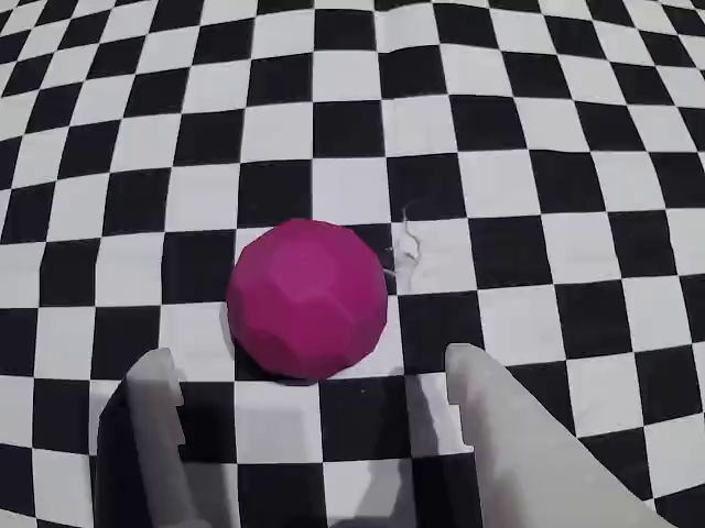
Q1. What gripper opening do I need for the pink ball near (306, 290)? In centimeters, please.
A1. My estimate is 3.3 centimeters.

